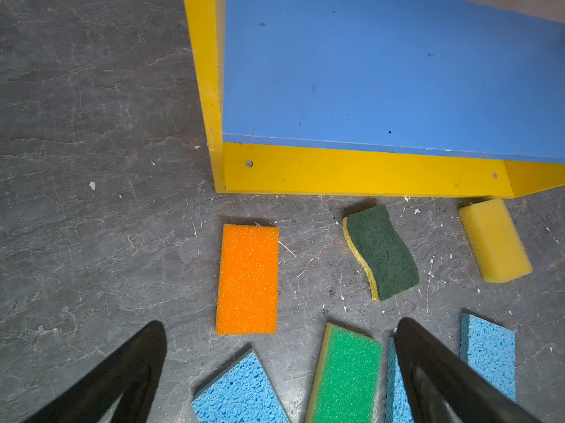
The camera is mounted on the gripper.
(1) Sideways distance, fingertips to the small blue sponge at pixel (238,397)?
Solution: left by 0.046 metres
(2) Compared with the jaws, is the yellow sponge at pixel (497,247) on the left or the right?
Solution: right
(3) The orange sponge at pixel (248,278), left of the hand or right of it?
Solution: left
(4) The yellow sponge at pixel (497,247) — depth?
Solution: about 0.353 metres
(5) How far does the camera sit from the orange sponge at pixel (248,278)?
Solution: about 0.277 metres
(6) how far is the small blue sponge at pixel (238,397) in front of gripper along the direction its pointing
Solution: about 0.075 metres
